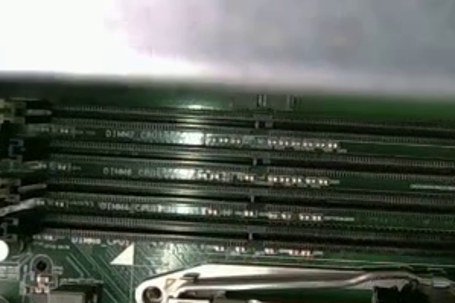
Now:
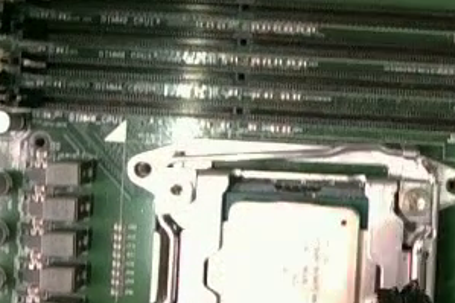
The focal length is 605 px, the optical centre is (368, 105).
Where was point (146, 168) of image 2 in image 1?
[156, 293]
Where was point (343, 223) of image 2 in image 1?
out of view
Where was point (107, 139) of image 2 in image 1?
[113, 262]
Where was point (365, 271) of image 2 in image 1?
out of view
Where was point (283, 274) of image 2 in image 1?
out of view
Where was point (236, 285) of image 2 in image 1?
out of view
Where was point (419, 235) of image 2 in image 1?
out of view
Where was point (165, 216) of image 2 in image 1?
out of view
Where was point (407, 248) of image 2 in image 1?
out of view
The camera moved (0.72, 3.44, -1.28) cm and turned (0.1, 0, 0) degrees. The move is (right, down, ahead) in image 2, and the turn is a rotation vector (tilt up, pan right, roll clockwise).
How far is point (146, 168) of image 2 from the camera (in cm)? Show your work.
Match in image 1: (156, 293)
Lens distortion: small
Without the rotation = (156, 293) rotated by (-0.1, 0, 0) degrees = (156, 294)
Parallax in y = 294 - 168 = 126 px
Pixels from centre = 294 - 105 = 189 px
Depth = (focal length * move down - pixels from centre * move ahead) / parallax = (605 * 3.44 - 189 * (-1.28)) / 126 = (2081.2 - (-241.92)) / 126 = 2323.12 / 126 = 18.4 cm
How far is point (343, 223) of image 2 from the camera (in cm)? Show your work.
Match in image 1: out of view, so can't triangulate
Depth ≈ 17.4 cm
